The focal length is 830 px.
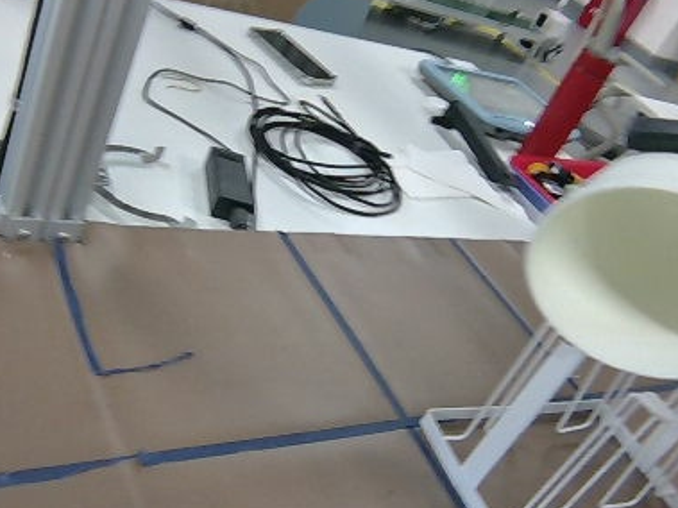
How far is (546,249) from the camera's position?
384mm

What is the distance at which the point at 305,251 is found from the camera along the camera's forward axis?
31.74 inches

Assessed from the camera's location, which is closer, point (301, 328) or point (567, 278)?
point (567, 278)

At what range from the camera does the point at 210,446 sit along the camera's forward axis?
1.872 ft

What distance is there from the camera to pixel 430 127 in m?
1.397

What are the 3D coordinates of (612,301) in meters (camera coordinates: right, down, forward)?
(0.123, 0.021, 0.378)

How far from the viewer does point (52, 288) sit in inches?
24.29

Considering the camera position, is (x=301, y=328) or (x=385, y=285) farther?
(x=385, y=285)

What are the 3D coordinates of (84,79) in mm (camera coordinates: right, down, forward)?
(-174, -120, 561)

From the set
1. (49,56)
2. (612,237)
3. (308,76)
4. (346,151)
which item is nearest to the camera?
(612,237)

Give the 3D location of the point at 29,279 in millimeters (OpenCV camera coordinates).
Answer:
(-231, 19, 613)

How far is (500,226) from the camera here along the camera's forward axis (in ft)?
3.997

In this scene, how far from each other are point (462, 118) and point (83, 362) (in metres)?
0.960

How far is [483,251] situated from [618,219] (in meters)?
0.608

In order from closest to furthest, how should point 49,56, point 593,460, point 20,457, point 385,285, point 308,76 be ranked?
point 20,457
point 49,56
point 593,460
point 385,285
point 308,76

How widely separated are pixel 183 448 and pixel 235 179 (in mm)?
442

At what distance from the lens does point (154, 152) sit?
0.952m

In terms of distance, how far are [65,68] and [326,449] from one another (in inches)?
12.88

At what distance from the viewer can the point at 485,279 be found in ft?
3.008

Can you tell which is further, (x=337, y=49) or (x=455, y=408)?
(x=337, y=49)

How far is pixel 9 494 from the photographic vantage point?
476 millimetres

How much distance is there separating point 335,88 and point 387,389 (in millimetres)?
760

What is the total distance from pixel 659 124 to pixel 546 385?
26.4cm
